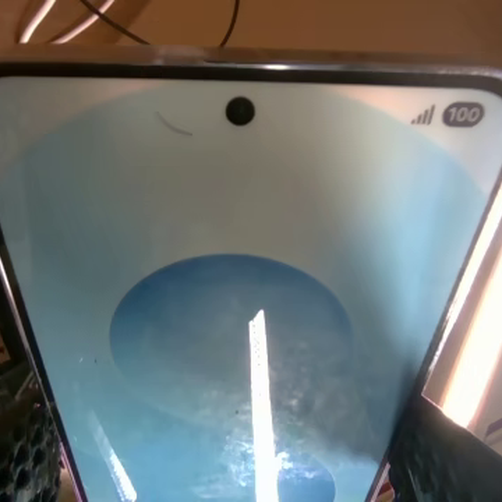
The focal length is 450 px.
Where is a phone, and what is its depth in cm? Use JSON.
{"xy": [243, 200], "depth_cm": 6.1}
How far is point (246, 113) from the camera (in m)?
0.055
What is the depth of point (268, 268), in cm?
6.7
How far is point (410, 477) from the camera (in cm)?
7.8
